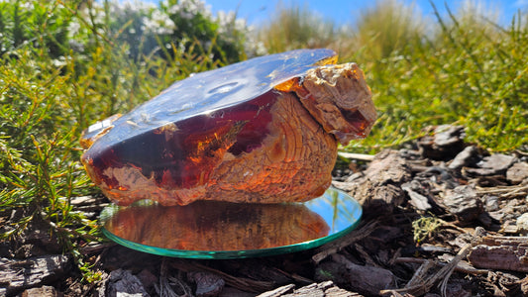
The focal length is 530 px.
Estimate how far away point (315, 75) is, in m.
0.230
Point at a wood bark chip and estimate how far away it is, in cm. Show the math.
Location: (379, 183)
Opposite edges: (360, 202), (405, 160)
Apparent size = sqrt((405 - 360)^2 + (202 - 160)^2) = 62 px
Real size ≈ 3.5 cm
Distance from the camera = focal length * real size / apparent size = 530 * 3.5 / 62 = 29.9 cm
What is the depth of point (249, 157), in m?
0.230
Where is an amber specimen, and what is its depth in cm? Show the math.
Location: (234, 133)
Opposite edges: (87, 170), (370, 99)
Apparent size = sqrt((370 - 87)^2 + (170 - 99)^2) = 292 px
Real size ≈ 12.8 cm
Distance from the camera = focal length * real size / apparent size = 530 * 12.8 / 292 = 23.2 cm
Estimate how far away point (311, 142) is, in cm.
24.1
